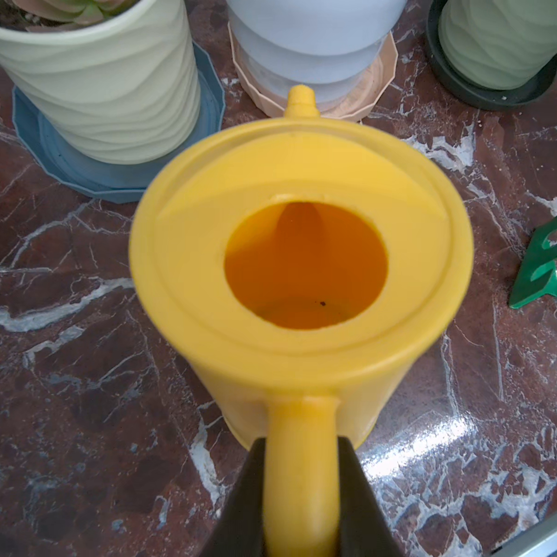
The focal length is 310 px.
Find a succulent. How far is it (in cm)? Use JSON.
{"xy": [81, 18], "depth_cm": 15.2}
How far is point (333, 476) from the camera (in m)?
0.062
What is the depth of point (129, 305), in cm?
20.5
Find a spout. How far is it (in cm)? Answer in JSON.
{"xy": [301, 97], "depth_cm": 10.8}
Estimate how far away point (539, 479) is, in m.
0.215
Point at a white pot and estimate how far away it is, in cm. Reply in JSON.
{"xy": [109, 78], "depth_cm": 15.2}
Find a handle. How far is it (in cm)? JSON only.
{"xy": [301, 484], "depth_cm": 6.0}
